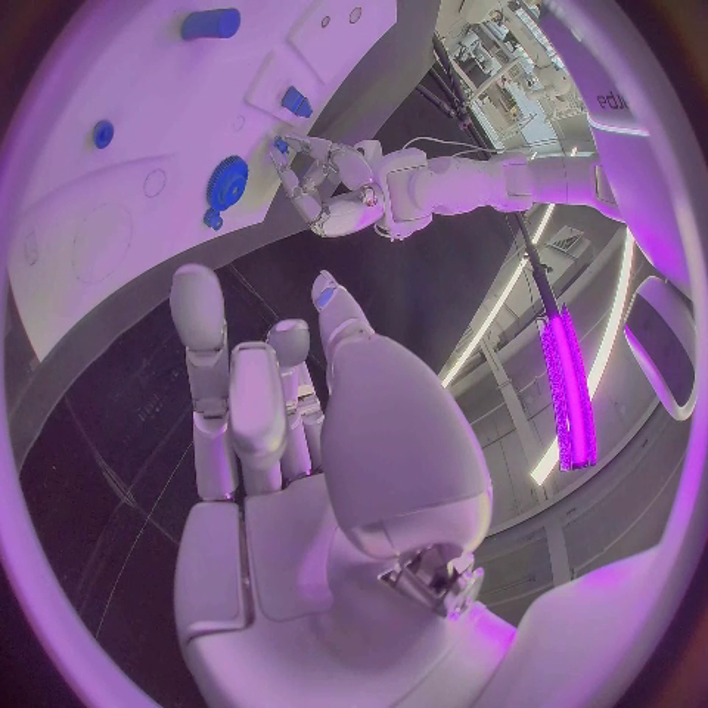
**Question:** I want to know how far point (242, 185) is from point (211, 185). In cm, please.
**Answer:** 4.3 centimetres

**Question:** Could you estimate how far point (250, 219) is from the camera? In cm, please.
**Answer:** 30.9 centimetres

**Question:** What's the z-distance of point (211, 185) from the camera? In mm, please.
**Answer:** 165 millimetres

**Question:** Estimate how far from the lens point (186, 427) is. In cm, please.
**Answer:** 54.1 centimetres

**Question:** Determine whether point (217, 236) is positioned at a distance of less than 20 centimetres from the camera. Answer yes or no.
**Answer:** no

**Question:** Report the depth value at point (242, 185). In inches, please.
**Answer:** 7.8 inches

